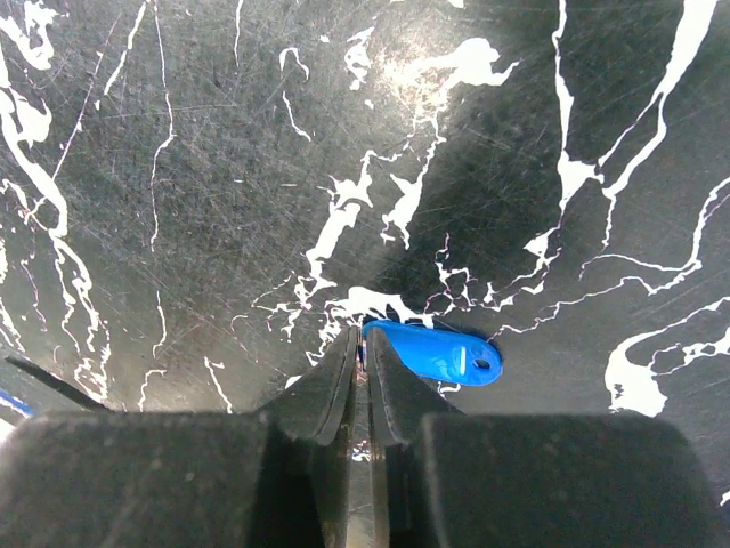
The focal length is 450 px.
What's the distance to the spot at (627, 285) from the camera position?
Options: 6.4 cm | 11.3 cm | 35.6 cm | 20.1 cm
Answer:
11.3 cm
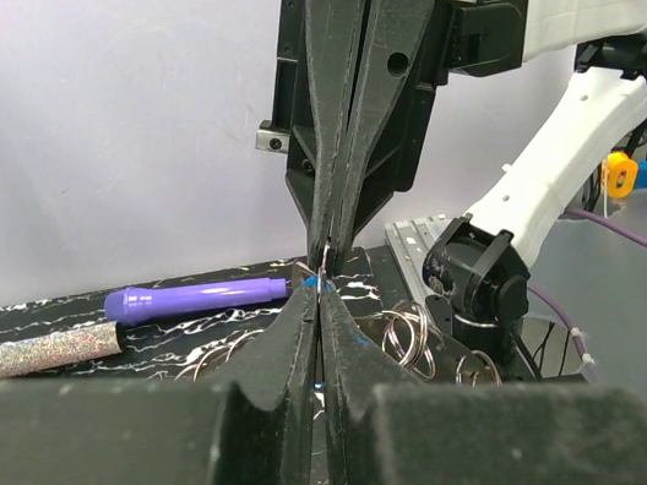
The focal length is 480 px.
What's the distance to the spot at (591, 250) from the camera position?
Options: 17.5 cm | 122.3 cm | 33.4 cm | 63.9 cm
Answer:
63.9 cm
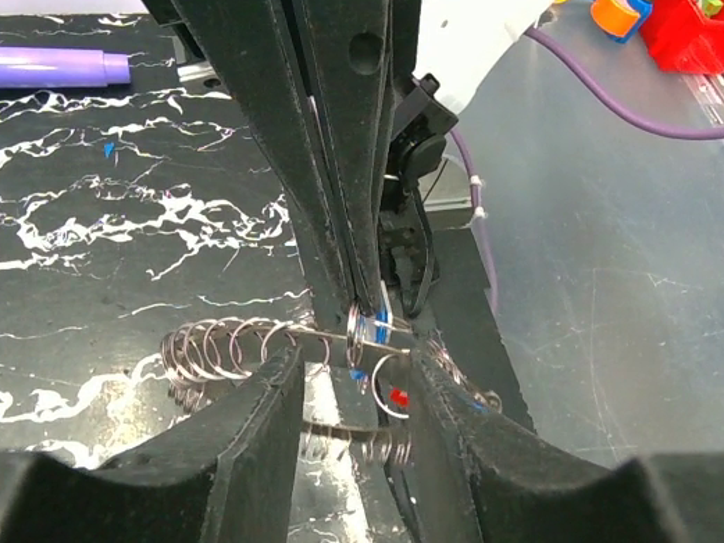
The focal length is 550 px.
What's the distance to the spot at (191, 197) from the camera position?
Options: 87.2 cm | 47.5 cm | 25.8 cm | 160.2 cm
Answer:
47.5 cm
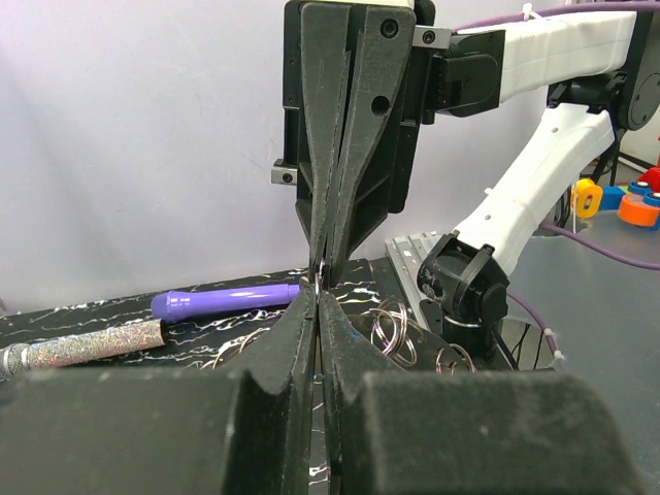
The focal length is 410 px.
What's the distance to the spot at (321, 215) from the camera position?
Options: 10.5 cm | 16.7 cm
Answer:
16.7 cm
